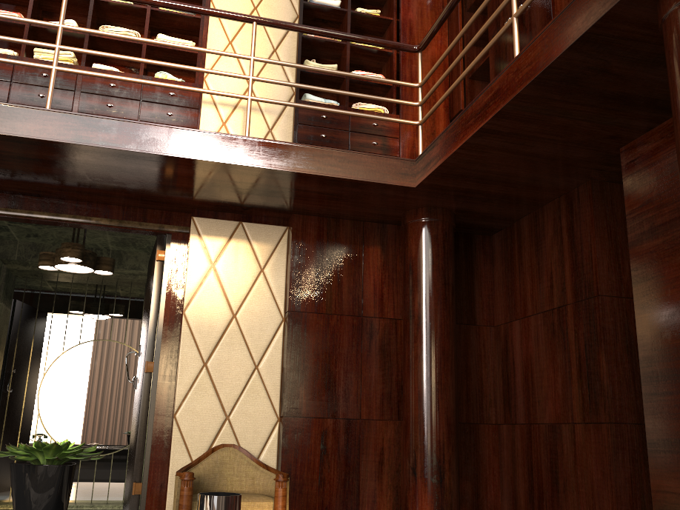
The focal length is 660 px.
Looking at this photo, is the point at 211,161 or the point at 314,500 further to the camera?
the point at 314,500

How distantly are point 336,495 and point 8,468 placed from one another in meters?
2.89

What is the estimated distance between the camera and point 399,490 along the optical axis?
3.79 metres

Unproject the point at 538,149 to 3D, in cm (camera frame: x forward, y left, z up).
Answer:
(308, -92, 49)

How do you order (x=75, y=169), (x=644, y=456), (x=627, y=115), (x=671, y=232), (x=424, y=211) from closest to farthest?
(x=671, y=232) → (x=627, y=115) → (x=644, y=456) → (x=75, y=169) → (x=424, y=211)

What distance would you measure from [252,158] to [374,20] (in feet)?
6.88

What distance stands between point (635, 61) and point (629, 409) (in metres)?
1.65

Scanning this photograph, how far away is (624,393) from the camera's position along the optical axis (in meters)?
3.14

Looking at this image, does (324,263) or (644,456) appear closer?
(644,456)

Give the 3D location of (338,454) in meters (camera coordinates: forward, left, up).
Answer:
(3.75, 0.01, -1.14)

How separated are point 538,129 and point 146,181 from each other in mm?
2059

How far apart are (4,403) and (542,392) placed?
13.4ft

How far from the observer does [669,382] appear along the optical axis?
2333 millimetres

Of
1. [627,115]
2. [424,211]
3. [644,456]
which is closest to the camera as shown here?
[627,115]

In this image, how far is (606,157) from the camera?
3.14 m

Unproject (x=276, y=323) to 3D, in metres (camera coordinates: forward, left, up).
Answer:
(3.94, 0.38, -0.41)

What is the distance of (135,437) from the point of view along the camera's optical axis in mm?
3882

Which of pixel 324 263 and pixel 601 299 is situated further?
pixel 324 263

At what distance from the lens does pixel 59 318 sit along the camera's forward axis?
213 inches

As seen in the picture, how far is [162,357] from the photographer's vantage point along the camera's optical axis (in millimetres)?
3839

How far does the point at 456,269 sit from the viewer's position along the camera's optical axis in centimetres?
425

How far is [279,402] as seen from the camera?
3828mm

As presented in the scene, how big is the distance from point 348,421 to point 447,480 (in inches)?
25.8
